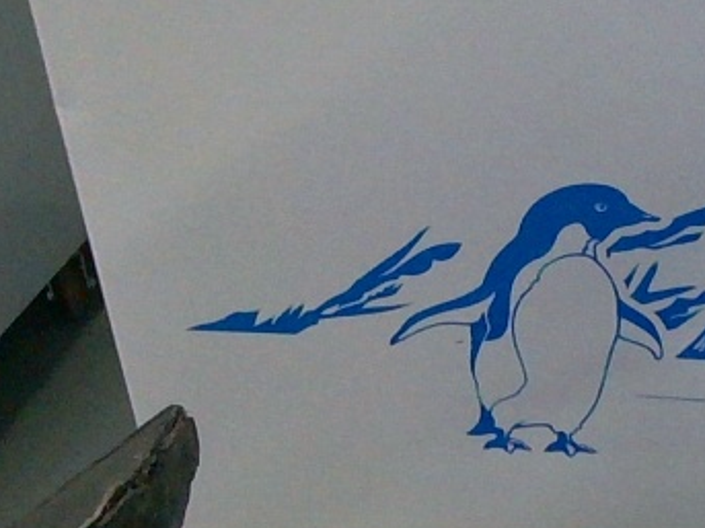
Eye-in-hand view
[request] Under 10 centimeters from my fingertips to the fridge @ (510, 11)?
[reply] nope
